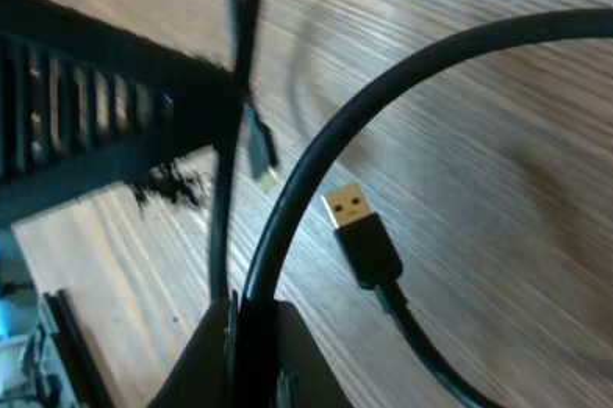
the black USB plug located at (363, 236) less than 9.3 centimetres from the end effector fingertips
Yes.
